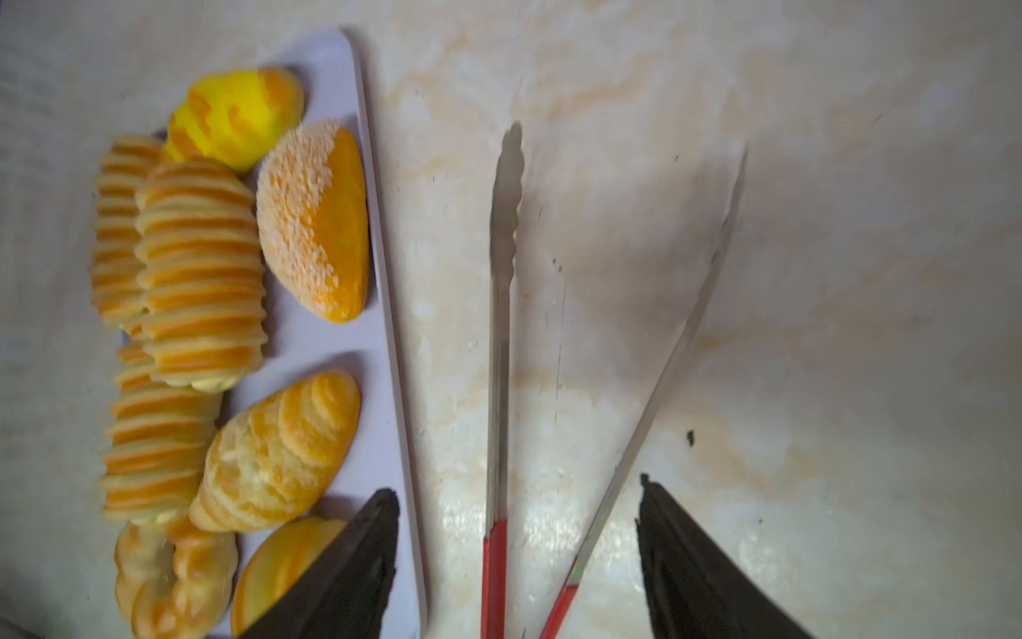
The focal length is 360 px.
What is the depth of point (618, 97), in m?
0.184
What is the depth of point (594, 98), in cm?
18.8
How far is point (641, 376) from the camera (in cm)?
17.3
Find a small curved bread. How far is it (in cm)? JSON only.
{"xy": [278, 451], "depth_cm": 19.6}
